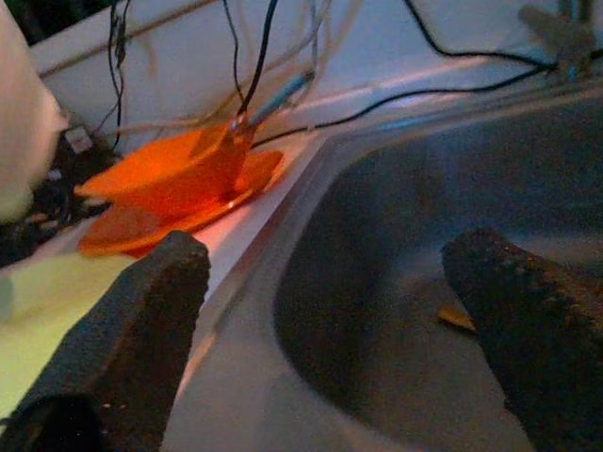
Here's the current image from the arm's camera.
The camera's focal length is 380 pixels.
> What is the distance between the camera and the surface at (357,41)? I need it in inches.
Somewhere near 18.9 inches.
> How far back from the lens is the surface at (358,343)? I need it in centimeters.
Maybe 35.0 centimeters.
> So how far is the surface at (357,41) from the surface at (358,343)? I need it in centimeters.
Looks like 36.6 centimeters.
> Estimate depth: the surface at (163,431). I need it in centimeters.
Depth: 7.4 centimeters.
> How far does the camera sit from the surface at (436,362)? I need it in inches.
The depth is 13.2 inches.
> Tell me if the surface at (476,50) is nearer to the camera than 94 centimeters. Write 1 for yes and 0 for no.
1
